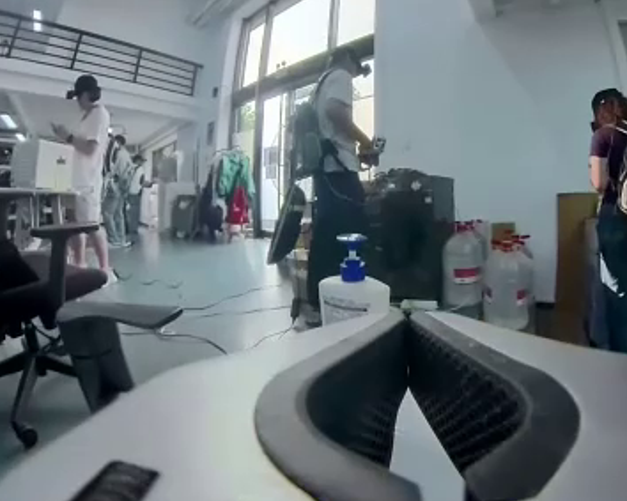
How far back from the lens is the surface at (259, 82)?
439.7 centimetres
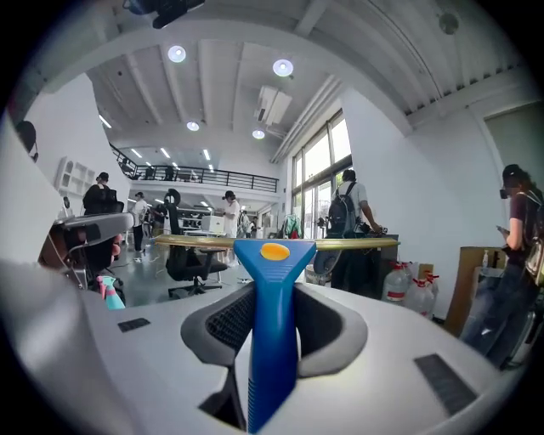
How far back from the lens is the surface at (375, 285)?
122.7 centimetres
